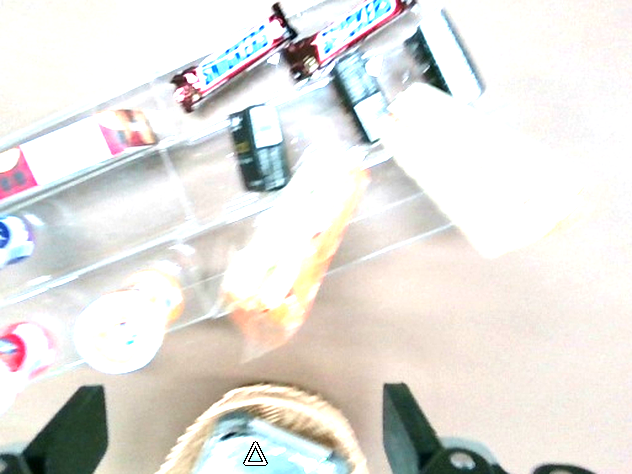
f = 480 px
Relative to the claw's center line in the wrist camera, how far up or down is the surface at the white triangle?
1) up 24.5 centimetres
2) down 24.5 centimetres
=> 2
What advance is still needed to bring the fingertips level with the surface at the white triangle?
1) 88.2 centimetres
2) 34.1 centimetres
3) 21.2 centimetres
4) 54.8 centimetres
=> 2
